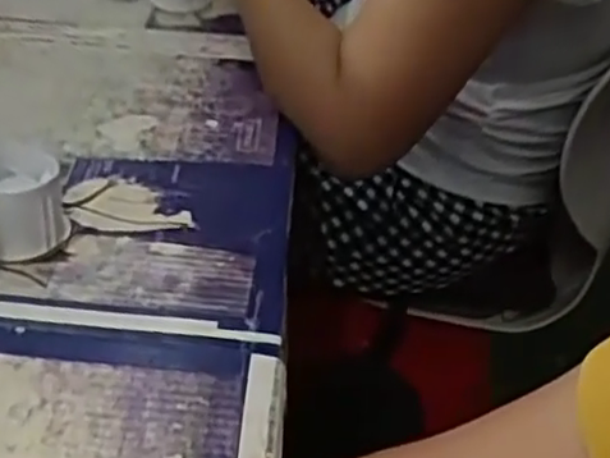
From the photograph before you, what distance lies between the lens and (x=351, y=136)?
64.4 centimetres

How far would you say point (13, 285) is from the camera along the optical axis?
0.482 m

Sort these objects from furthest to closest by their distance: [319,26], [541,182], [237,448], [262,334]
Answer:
1. [541,182]
2. [319,26]
3. [262,334]
4. [237,448]

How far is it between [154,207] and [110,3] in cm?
34.0

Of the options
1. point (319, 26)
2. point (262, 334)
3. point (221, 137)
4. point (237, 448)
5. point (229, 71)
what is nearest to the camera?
point (237, 448)

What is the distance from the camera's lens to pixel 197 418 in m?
0.424

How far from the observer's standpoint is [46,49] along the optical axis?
71.7 cm

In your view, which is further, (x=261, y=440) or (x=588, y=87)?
(x=588, y=87)

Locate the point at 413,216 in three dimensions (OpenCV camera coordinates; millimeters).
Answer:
(102, -11, 799)

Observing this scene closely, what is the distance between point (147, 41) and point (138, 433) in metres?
0.434

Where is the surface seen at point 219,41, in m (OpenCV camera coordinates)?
(-0.078, -0.171, 0.762)

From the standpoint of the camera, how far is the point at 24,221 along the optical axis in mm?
492

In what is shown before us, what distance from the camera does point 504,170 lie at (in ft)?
2.569

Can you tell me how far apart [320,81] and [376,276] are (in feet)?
1.008

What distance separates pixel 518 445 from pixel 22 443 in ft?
0.785

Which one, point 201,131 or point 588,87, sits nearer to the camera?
point 201,131

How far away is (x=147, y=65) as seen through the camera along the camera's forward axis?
0.712 m

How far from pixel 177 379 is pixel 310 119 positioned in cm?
26.4

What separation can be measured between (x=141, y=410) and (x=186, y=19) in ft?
1.538

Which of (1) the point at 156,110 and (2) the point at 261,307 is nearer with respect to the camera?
(2) the point at 261,307

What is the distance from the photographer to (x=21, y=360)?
44.0 cm

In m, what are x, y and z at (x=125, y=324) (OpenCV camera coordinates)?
(-0.102, 0.054, 0.473)

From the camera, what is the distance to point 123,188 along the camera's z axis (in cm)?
56.3
